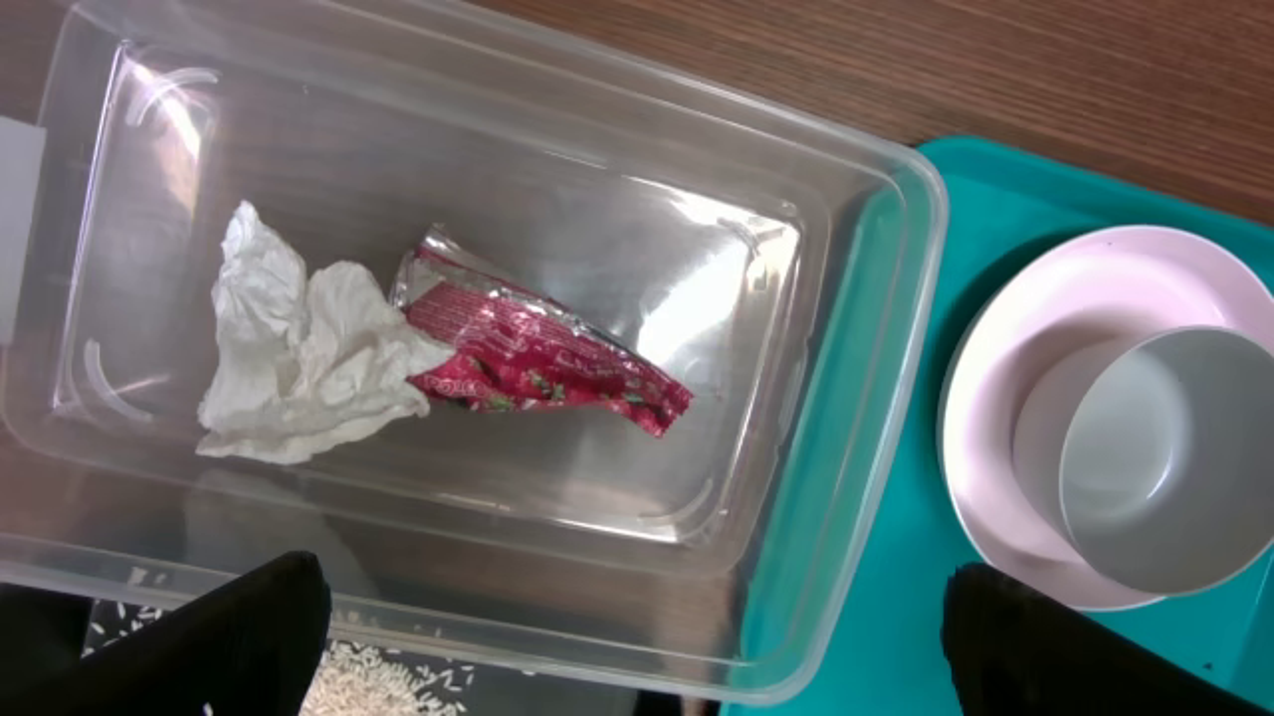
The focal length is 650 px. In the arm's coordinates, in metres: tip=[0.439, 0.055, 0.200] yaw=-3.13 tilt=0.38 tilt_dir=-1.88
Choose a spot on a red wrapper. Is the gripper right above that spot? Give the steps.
Red wrapper: at (538, 360)
Spot straight below the gripper: (583, 403)
Error right in the image ≈ -0.018 m
Error up in the image ≈ 0.018 m
Image right, in the arm's axes = (cos(yaw), sin(yaw)) = (cos(-3.13), sin(-3.13)) = (-1.000, -0.012)
Image up, in the arm's axes = (-sin(yaw), cos(yaw)) = (0.012, -1.000)
Move = error right × image right + error up × image up = -0.018 × (-1.000, -0.012) + 0.018 × (0.012, -1.000) = (0.018, -0.018) m
Target = tip + move = (0.439, 0.055) + (0.018, -0.018) = (0.457, 0.037) m
Length of the move = √(0.018² + (-0.018)²) = 0.025 m
Lined up (within 0.02 m)? 0.025 ≥ 0.02, so no
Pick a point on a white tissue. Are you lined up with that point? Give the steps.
White tissue: at (321, 351)
Spot straight below the gripper: (583, 403)
Error right in the image ≈ -0.098 m
Error up in the image ≈ 0.023 m
Image right, in the arm's axes = (cos(yaw), sin(yaw)) = (cos(-3.13), sin(-3.13)) = (-1.000, -0.012)
Image up, in the arm's axes = (-sin(yaw), cos(yaw)) = (0.012, -1.000)
Move = error right × image right + error up × image up = -0.098 × (-1.000, -0.012) + 0.023 × (0.012, -1.000) = (0.098, -0.022) m
Target = tip + move = (0.439, 0.055) + (0.098, -0.022) = (0.537, 0.033) m
Length of the move = √(0.098² + (-0.022)²) = 0.100 m
Lined up (within 0.02 m)? 0.100 ≥ 0.02, so no
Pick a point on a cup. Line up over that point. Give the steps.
Cup: at (1143, 434)
Spot straight below the gripper: (583, 403)
Error right in the image ≈ 0.283 m
Error up in the image ≈ -0.023 m
Image right, in the arm's axes = (cos(yaw), sin(yaw)) = (cos(-3.13), sin(-3.13)) = (-1.000, -0.012)
Image up, in the arm's axes = (-sin(yaw), cos(yaw)) = (0.012, -1.000)
Move = error right × image right + error up × image up = 0.283 × (-1.000, -0.012) + (-0.023) × (0.012, -1.000) = (-0.283, 0.020) m
Target = tip + move = (0.439, 0.055) + (-0.283, 0.020) = (0.156, 0.075) m
Length of the move = √((-0.283)² + 0.020²) = 0.284 m
Lined up before moving (within 0.02 m)? 0.284 ≥ 0.02, so no
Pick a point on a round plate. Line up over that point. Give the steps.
Round plate: at (1129, 281)
Spot straight below the gripper: (583, 403)
Error right in the image ≈ 0.267 m
Error up in the image ≈ 0.053 m
Image right, in the arm's axes = (cos(yaw), sin(yaw)) = (cos(-3.13), sin(-3.13)) = (-1.000, -0.012)
Image up, in the arm's axes = (-sin(yaw), cos(yaw)) = (0.012, -1.000)
Move = error right × image right + error up × image up = 0.267 × (-1.000, -0.012) + 0.053 × (0.012, -1.000) = (-0.266, -0.056) m
Target = tip + move = (0.439, 0.055) + (-0.266, -0.056) = (0.173, -0.001) m
Length of the move = √((-0.266)² + (-0.056)²) = 0.272 m
Lined up before moving (within 0.02 m)? 0.272 ≥ 0.02, so no
